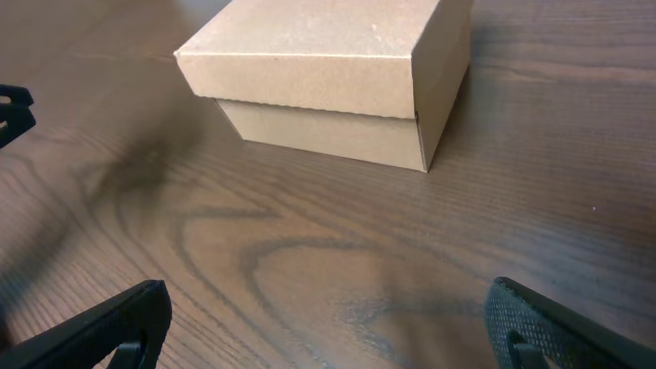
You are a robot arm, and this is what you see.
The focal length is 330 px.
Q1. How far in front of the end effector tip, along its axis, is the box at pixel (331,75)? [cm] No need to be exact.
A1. about 14 cm

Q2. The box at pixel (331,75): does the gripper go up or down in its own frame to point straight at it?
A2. up

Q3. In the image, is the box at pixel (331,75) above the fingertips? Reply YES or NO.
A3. YES

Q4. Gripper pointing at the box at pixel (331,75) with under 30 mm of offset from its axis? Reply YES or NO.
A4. NO

